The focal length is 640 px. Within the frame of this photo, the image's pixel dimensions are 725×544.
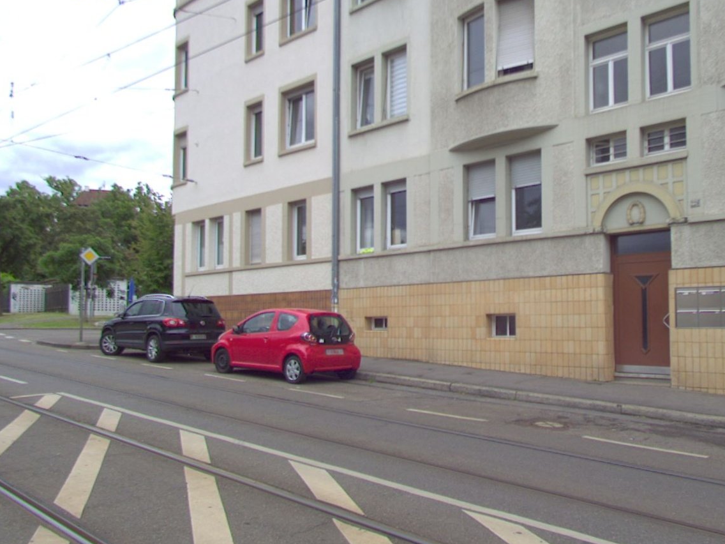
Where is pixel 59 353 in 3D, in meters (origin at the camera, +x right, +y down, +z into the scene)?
(-8.99, 2.37, 20.07)

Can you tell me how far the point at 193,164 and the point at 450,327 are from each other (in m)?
13.1

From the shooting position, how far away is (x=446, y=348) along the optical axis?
47.1 ft

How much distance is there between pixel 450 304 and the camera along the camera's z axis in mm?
14315

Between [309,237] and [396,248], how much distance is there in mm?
3247

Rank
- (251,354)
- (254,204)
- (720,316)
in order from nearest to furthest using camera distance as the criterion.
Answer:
1. (720,316)
2. (251,354)
3. (254,204)

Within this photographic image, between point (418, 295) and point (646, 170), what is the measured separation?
5.96 metres

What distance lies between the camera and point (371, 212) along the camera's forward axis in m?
17.4

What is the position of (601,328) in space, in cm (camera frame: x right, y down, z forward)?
(452, 104, 1161)

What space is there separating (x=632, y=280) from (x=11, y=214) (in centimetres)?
4097

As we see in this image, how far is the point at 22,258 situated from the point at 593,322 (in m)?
42.3

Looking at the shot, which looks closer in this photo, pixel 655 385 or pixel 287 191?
pixel 655 385

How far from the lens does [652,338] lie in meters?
11.3

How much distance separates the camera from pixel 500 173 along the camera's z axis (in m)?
13.6

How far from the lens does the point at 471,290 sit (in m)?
13.9

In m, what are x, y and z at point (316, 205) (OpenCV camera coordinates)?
(-1.25, -1.82, 18.18)

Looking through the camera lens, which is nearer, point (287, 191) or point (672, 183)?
point (672, 183)

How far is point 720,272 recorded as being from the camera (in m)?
10.1

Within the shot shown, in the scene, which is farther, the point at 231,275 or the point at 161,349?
the point at 231,275

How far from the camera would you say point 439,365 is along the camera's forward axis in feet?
47.3

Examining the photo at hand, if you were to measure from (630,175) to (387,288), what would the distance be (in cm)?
665

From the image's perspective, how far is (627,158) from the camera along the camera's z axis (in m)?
11.6

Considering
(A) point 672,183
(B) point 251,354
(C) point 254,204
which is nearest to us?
(A) point 672,183
